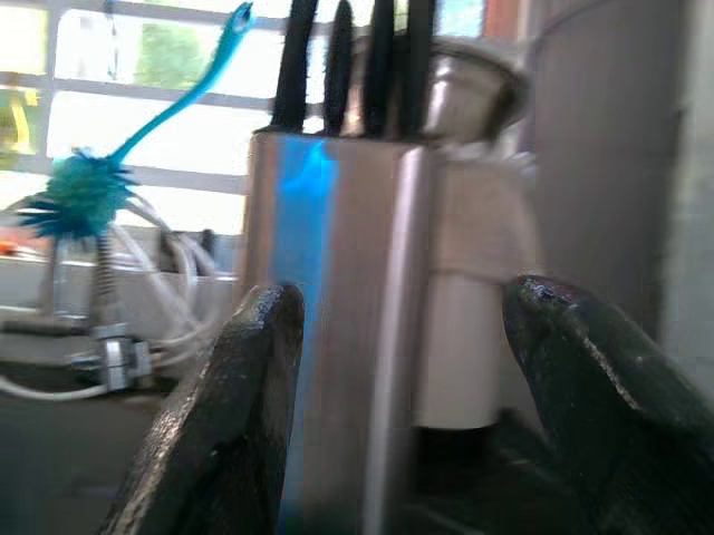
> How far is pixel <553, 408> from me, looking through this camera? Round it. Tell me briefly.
Pixel <553, 408> sits about 8 centimetres away.
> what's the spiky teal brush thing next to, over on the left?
some white cables or hoses
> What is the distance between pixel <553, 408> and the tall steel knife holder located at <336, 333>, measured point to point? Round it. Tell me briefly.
Around 15 centimetres, point to point.
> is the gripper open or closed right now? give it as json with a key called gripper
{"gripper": "open"}
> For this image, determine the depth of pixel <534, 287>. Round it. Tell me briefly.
Approximately 9 centimetres.
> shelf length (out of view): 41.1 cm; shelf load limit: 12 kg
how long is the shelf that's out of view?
the shelf is 41.1 cm long.
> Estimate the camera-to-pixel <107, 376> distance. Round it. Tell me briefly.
About 35 centimetres.
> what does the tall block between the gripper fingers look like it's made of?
it looks like it's made of shiny brushed metal, probably stainless steel.
